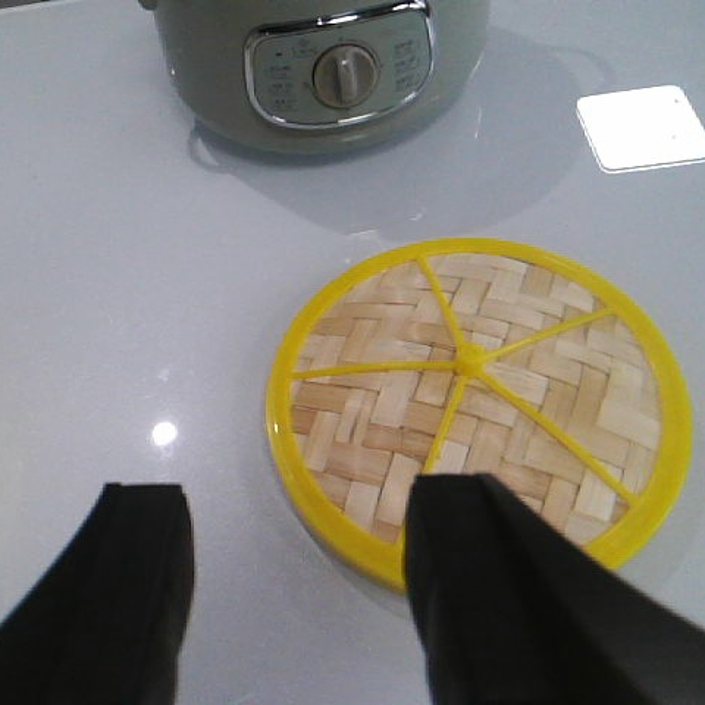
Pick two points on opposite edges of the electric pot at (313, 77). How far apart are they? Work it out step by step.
True size ≈ 21.1 cm
Edges: (172, 76), (467, 76)
Size in the image = 467 − 172 = 295 px
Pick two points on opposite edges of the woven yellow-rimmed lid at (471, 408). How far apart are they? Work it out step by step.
True size ≈ 21.9 cm
Edges: (267, 430), (685, 386)
Size in the image = √((685 − 267)² + (430 − 386)²) = 420 px
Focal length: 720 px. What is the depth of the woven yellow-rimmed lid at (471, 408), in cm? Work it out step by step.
Depth = focal length × true size / size in the image = 720 × 21.9 / 420 = 37.5 cm
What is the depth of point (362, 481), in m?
0.364
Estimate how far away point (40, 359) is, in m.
0.469
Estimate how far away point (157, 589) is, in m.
0.082
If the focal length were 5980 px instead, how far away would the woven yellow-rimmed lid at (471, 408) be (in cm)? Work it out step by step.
Depth = focal length × true size / size in the image = 5980 × 21.9 / 420 = 311.8 cm
